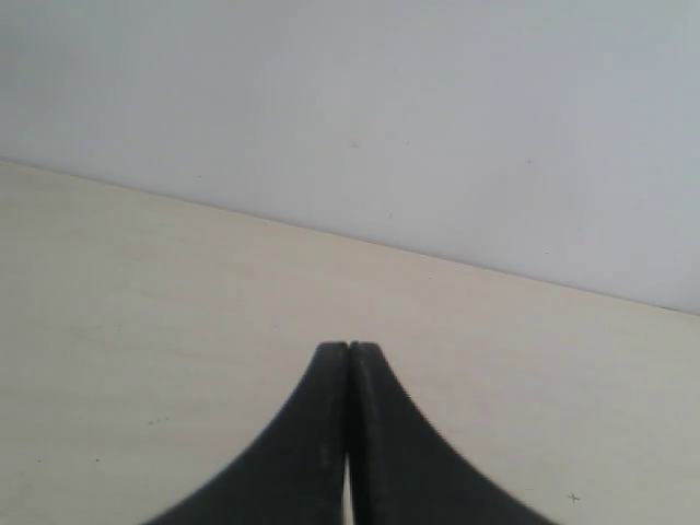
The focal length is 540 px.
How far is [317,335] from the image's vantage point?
510 millimetres

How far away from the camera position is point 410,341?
21.57 inches

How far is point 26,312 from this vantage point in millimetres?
424

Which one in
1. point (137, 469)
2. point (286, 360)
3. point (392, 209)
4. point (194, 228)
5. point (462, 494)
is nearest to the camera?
point (462, 494)

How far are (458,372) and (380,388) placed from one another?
0.457m

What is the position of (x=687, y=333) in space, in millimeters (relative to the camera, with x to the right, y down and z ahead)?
(495, 138, 793)

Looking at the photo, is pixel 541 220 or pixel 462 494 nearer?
pixel 462 494

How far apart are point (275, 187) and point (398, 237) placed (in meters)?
0.184

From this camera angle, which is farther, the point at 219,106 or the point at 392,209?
the point at 392,209

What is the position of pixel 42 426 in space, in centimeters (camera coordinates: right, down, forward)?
(-19.0, 11.7, 33.8)

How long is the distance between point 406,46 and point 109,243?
38.6 cm

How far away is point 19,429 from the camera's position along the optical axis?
0.331 metres

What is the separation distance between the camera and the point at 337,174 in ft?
2.255

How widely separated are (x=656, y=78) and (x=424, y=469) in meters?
0.733

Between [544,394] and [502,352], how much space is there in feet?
0.206

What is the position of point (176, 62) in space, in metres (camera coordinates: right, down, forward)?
(-0.191, -0.195, 0.604)

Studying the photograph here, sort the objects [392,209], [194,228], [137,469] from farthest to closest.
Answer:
1. [392,209]
2. [194,228]
3. [137,469]

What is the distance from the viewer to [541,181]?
71.9 centimetres

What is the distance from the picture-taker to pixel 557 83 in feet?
2.149

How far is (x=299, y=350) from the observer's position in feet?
1.578

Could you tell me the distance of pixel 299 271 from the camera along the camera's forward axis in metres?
0.607

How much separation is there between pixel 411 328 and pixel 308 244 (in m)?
0.182
